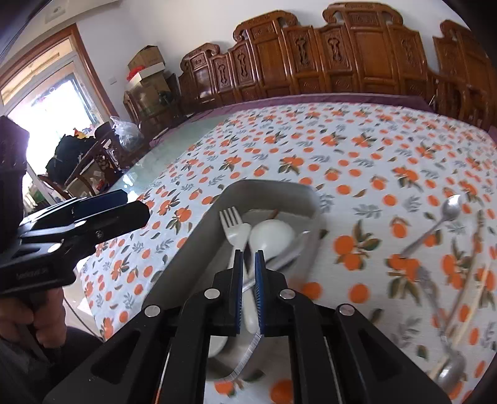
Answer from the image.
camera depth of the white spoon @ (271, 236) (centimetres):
20.9
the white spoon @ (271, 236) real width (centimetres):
5.2
